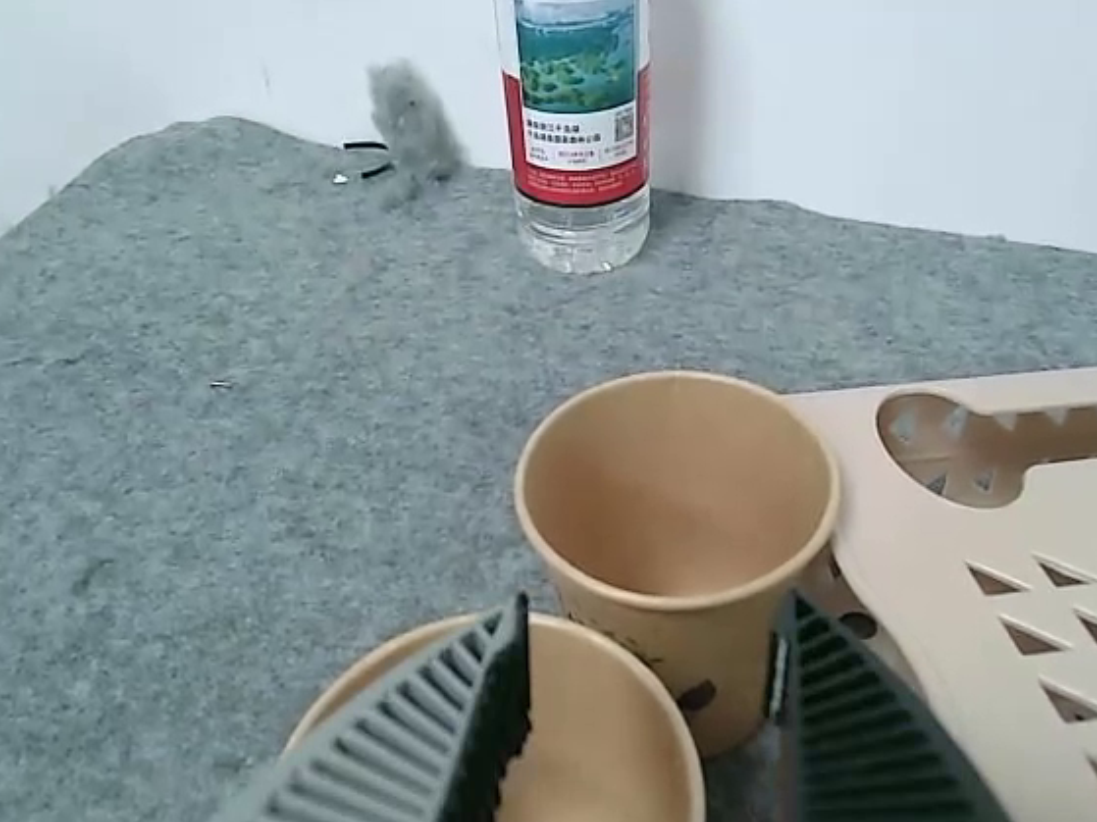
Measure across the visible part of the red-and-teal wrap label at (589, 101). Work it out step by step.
True size ≈ 5.4 cm
Edge pixels: (507, 101), (646, 101)
Size in the image = 646 - 507 = 139 px
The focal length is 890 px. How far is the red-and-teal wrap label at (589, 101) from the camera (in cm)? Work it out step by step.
Distance from the camera = focal length × true size / size in the image = 890 × 5.4 / 139 = 34.6 cm
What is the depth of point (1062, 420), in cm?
22.3
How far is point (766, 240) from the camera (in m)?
0.399
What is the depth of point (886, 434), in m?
0.223
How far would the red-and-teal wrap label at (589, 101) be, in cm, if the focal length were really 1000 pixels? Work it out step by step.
Distance from the camera = focal length × true size / size in the image = 1000 × 5.4 / 139 = 38.8 cm
